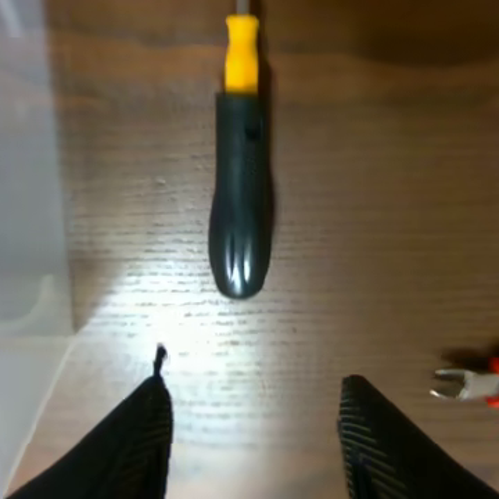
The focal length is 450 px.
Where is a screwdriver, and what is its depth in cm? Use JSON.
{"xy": [240, 222], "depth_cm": 16.2}
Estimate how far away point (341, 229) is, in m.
0.183
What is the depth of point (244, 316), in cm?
19.8
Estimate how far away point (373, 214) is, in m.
0.180
